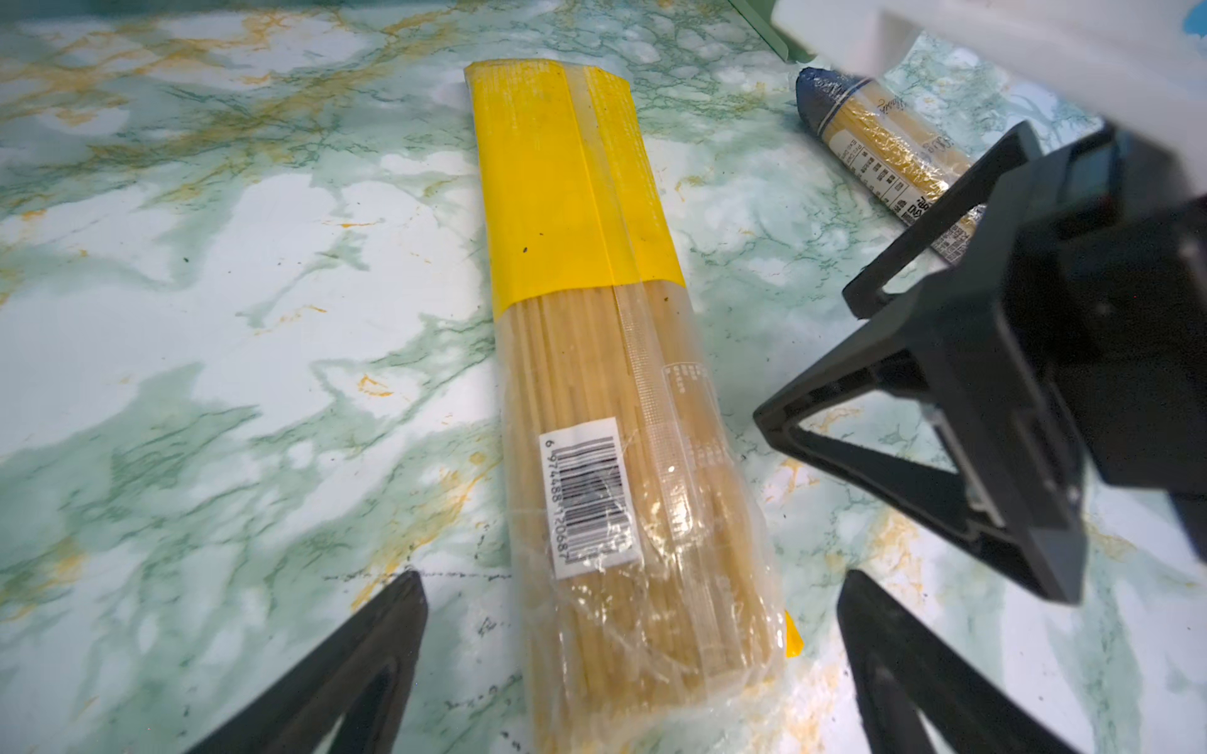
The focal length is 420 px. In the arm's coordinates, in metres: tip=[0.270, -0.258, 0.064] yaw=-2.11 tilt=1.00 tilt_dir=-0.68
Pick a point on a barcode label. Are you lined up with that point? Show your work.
Barcode label: at (588, 498)
Going straight down, the gripper lands at: (606, 596)
Gap right in the picture ≈ -0.006 m
Gap up in the picture ≈ 0.023 m
Picture right, in the arm's axes = (cos(yaw), sin(yaw)) = (cos(-2.11), sin(-2.11)) = (-0.513, -0.858)
Picture up, in the arm's axes = (-sin(yaw), cos(yaw)) = (0.858, -0.513)
Move = gap right · picture right + gap up · picture up = -0.006 · (-0.513, -0.858) + 0.023 · (0.858, -0.513) = (0.023, -0.007) m
Goal = tip + move = (0.270, -0.258) + (0.023, -0.007) = (0.293, -0.265) m
Distance to move = √(0.023² + (-0.007)²) = 0.024 m
Lined up (within 0.02 m)? 0.024 ≥ 0.02, so no
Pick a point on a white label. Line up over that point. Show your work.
White label: at (890, 186)
Going straight down, the gripper lands at: (606, 596)
Gap right in the picture ≈ 0.172 m
Gap up in the picture ≈ 0.204 m
Picture right, in the arm's axes = (cos(yaw), sin(yaw)) = (cos(-2.11), sin(-2.11)) = (-0.513, -0.858)
Picture up, in the arm's axes = (-sin(yaw), cos(yaw)) = (0.858, -0.513)
Move = gap right · picture right + gap up · picture up = 0.172 · (-0.513, -0.858) + 0.204 · (0.858, -0.513) = (0.087, -0.252) m
Goal = tip + move = (0.270, -0.258) + (0.087, -0.252) = (0.357, -0.510) m
Distance to move = √(0.087² + (-0.252)²) = 0.267 m
Lined up already (within 0.02 m)? 0.267 ≥ 0.02, so no
